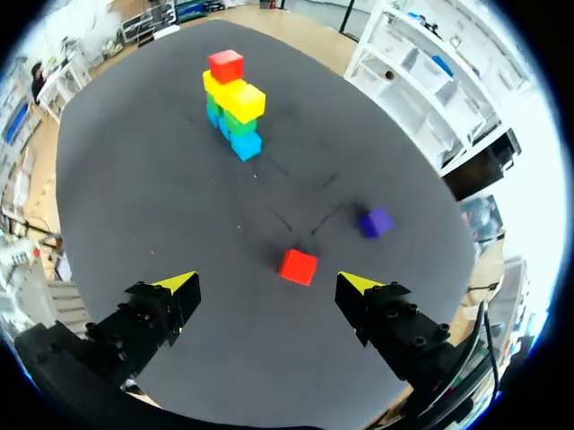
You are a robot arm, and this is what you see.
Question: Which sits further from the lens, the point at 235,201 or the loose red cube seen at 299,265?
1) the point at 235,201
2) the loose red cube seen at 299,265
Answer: 1)

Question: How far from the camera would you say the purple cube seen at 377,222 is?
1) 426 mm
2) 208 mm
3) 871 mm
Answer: 2)

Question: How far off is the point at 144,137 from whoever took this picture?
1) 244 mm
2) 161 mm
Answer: 1)

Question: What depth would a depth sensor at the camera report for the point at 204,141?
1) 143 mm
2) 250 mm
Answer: 2)

